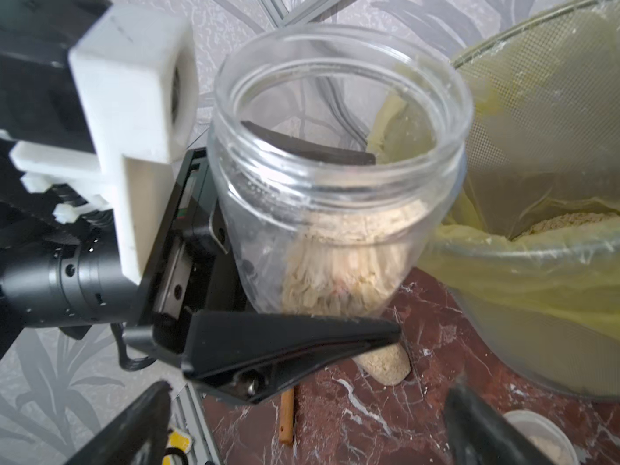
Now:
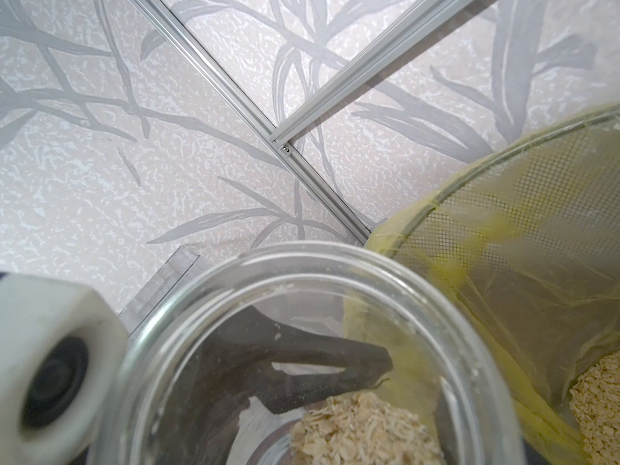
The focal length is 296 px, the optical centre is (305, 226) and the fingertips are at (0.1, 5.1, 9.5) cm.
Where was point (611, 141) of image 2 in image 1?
[587, 23]
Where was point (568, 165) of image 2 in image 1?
[551, 46]
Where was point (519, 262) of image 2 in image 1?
[496, 135]
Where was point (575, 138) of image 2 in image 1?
[564, 21]
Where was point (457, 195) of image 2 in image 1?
[463, 67]
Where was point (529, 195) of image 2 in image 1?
[517, 73]
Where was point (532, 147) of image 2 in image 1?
[530, 28]
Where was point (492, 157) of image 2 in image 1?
[498, 36]
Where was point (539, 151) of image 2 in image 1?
[534, 31]
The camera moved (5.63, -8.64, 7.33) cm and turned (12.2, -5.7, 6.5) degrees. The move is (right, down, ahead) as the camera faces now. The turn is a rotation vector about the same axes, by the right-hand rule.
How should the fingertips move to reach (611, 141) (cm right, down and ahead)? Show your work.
In image 1: (587, 23)
Lens distortion: small, but non-square pixels can throw off triangulation
Estimated depth ≈ 19.3 cm
Right of the camera ≈ 20.1 cm
Down from the camera ≈ -5.2 cm
From the fingertips = (right, down, depth) - fingertips = (20.1, -5.2, 19.3) - (0.1, 5.1, 9.5) = (20.0, -10.3, 9.8) cm
If I closed now, would that point be between the fingertips? no
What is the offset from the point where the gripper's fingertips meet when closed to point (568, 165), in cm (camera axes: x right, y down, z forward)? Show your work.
In image 1: (551, 46)
Lens distortion: small, but non-square pixels can throw off triangulation
Estimated depth ≈ 21.8 cm
Right of the camera ≈ 19.5 cm
Down from the camera ≈ -4.2 cm
From the fingertips = (right, down, depth) - fingertips = (19.5, -4.2, 21.8) - (0.1, 5.1, 9.5) = (19.4, -9.3, 12.3) cm
If I closed now, would that point be between the fingertips? no
